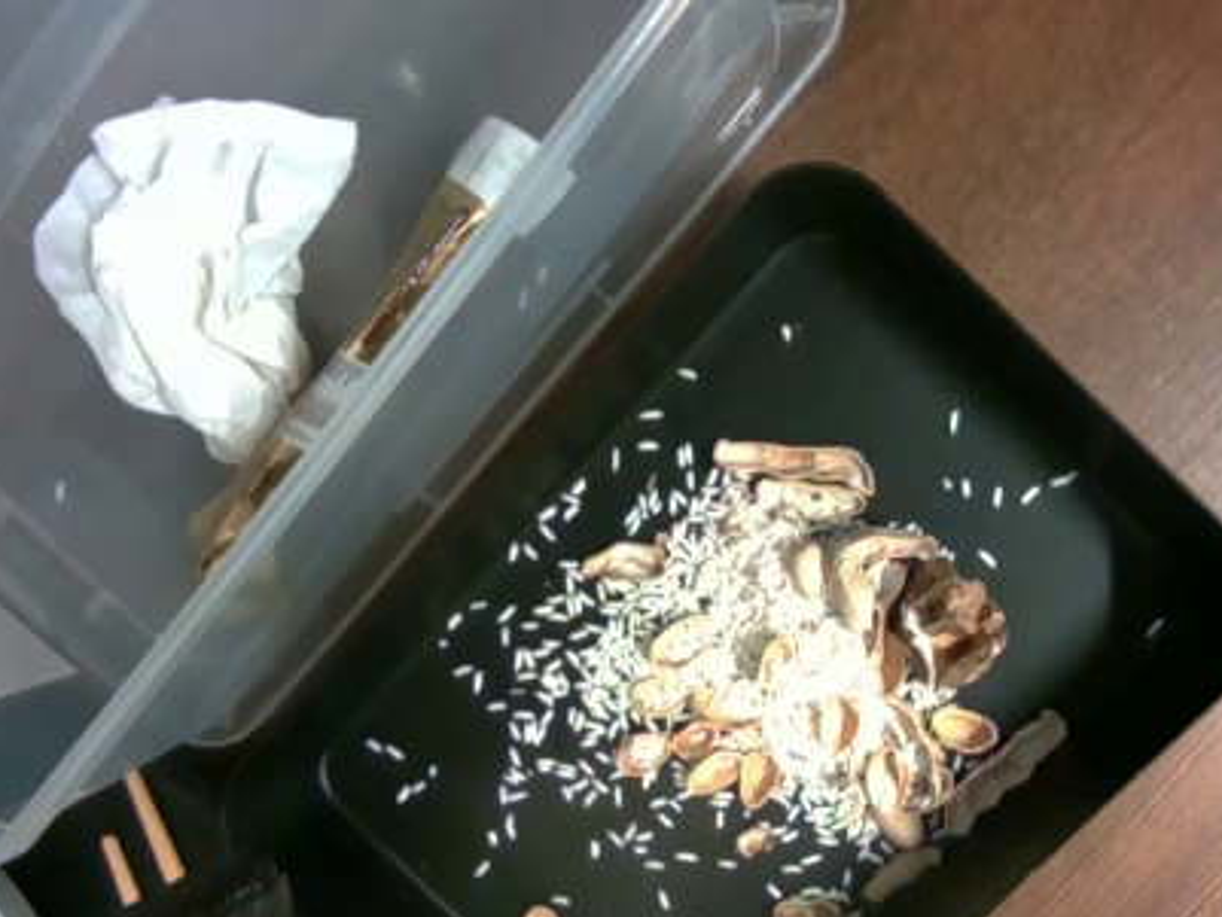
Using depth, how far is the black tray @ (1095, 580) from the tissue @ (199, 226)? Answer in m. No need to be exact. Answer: 0.28 meters or so.
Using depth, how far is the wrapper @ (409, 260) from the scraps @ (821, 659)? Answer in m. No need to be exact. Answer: 0.17 meters or so.
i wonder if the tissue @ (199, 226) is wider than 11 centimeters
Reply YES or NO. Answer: NO
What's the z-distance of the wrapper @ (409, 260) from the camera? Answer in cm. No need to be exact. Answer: Estimated at 29 centimeters.
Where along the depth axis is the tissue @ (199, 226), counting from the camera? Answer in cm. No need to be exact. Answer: Roughly 28 centimeters.
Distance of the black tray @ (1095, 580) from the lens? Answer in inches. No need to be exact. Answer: 12 inches or so.
